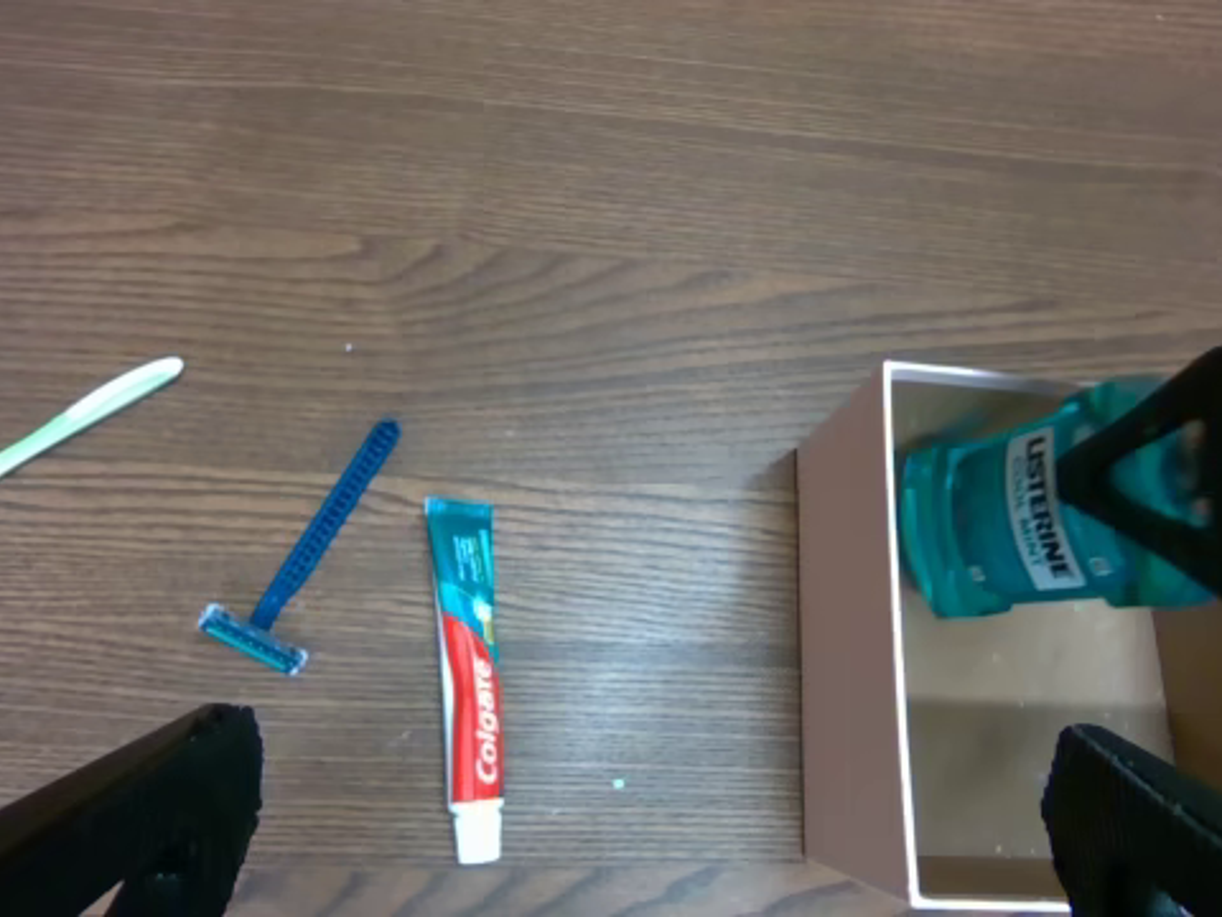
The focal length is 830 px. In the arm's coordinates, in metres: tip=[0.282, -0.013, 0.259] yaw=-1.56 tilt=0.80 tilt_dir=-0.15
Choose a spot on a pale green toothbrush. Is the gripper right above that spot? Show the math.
Pale green toothbrush: pixel (146, 380)
Spot straight below the gripper: (540, 748)
Gap right in the image ~ -0.181 m
Gap up in the image ~ 0.151 m
Image right, in the arm's axes = (cos(yaw), sin(yaw)) = (cos(-1.56), sin(-1.56)) = (0.011, -1.000)
Image up, in the arm's axes = (-sin(yaw), cos(yaw)) = (1.000, 0.011)
Move = gap right * image right + gap up * image up = -0.181 * (0.011, -1.000) + 0.151 * (1.000, 0.011) = (0.149, 0.183) m
New position = tip + move = (0.282, -0.013) + (0.149, 0.183) = (0.431, 0.170) m
Length of the move = sqrt(0.149**2 + 0.183**2) = 0.236 m
Lined up (within 0.02 m)? 0.236 >= 0.02, so no
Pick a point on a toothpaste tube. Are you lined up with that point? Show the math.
Toothpaste tube: pixel (456, 520)
Spot straight below the gripper: (540, 748)
Gap right in the image ~ -0.041 m
Gap up in the image ~ 0.091 m
Image right, in the arm's axes = (cos(yaw), sin(yaw)) = (cos(-1.56), sin(-1.56)) = (0.011, -1.000)
Image up, in the arm's axes = (-sin(yaw), cos(yaw)) = (1.000, 0.011)
Move = gap right * image right + gap up * image up = -0.041 * (0.011, -1.000) + 0.091 * (1.000, 0.011) = (0.091, 0.042) m
New position = tip + move = (0.282, -0.013) + (0.091, 0.042) = (0.373, 0.029) m
Length of the move = sqrt(0.091**2 + 0.042**2) = 0.100 m
Lined up (within 0.02 m)? 0.100 >= 0.02, so no
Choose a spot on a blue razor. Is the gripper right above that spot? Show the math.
Blue razor: pixel (248, 635)
Spot straight below the gripper: (540, 748)
Gap right in the image ~ -0.121 m
Gap up in the image ~ 0.041 m
Image right, in the arm's axes = (cos(yaw), sin(yaw)) = (cos(-1.56), sin(-1.56)) = (0.011, -1.000)
Image up, in the arm's axes = (-sin(yaw), cos(yaw)) = (1.000, 0.011)
Move = gap right * image right + gap up * image up = -0.121 * (0.011, -1.000) + 0.041 * (1.000, 0.011) = (0.040, 0.121) m
New position = tip + move = (0.282, -0.013) + (0.040, 0.121) = (0.322, 0.108) m
Length of the move = sqrt(0.040**2 + 0.121**2) = 0.127 m
Lined up (within 0.02 m)? 0.127 >= 0.02, so no
